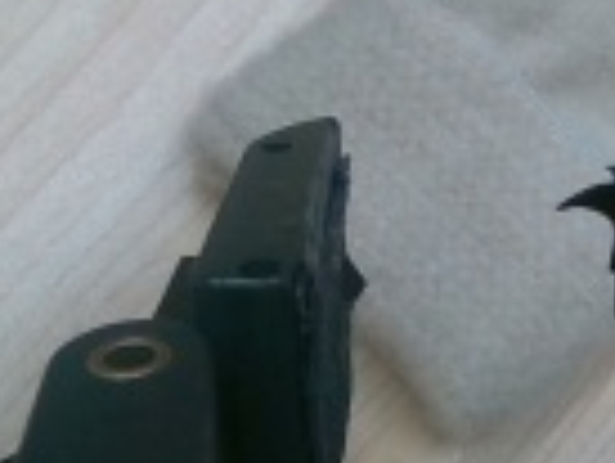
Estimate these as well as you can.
Can you measure the cream glove near (x=594, y=60) to the surface at (x=42, y=298)?
[a] 59 millimeters
[b] 107 millimeters
[c] 195 millimeters
b
distance the surface at (x=370, y=182) and the surface at (x=496, y=361)
[a] 112 millimeters
[b] 37 millimeters
[c] 53 millimeters
[d] 77 millimeters
b
So how far away from us is the surface at (x=42, y=298) in this picture?
[a] 81 millimeters
[b] 169 millimeters
b
Need depth of the cream glove near (x=594, y=60) from the camera.
[a] 87 millimeters
[b] 363 millimeters
[c] 740 millimeters
[d] 178 millimeters
d
